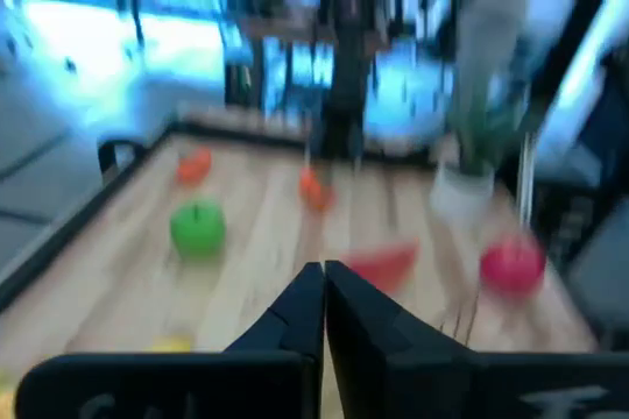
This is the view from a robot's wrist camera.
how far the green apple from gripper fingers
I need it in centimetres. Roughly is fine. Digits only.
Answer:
42
